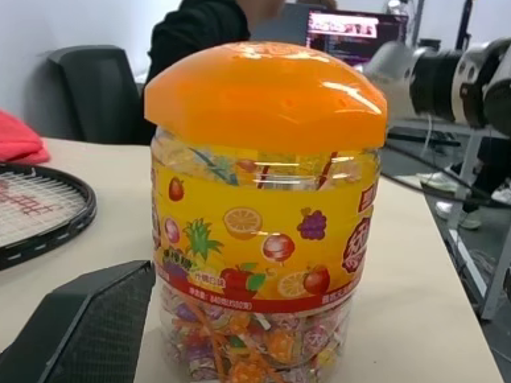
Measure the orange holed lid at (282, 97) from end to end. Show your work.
Real span ≈ 13.2 cm
Edge pixels: (147, 87), (386, 106)
Span in the image = √((386 − 147)² + (106 − 87)²) = 240 px
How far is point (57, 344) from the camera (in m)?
0.065
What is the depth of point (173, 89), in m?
0.273
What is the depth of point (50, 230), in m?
0.448
